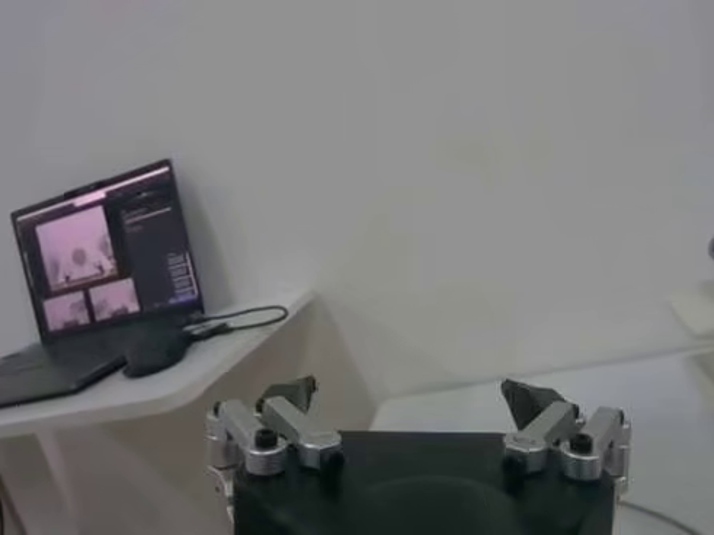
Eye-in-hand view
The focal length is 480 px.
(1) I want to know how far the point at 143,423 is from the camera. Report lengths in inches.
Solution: 36.1 in.
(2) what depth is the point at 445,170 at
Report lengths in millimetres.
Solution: The point at 445,170 sits about 670 mm away.
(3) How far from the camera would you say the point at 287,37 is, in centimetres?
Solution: About 69.5 cm.
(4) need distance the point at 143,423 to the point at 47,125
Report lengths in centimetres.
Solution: They're about 55.2 cm apart.
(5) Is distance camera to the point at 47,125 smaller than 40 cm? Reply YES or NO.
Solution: NO
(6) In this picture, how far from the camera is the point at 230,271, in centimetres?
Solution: 80.8 cm from the camera.
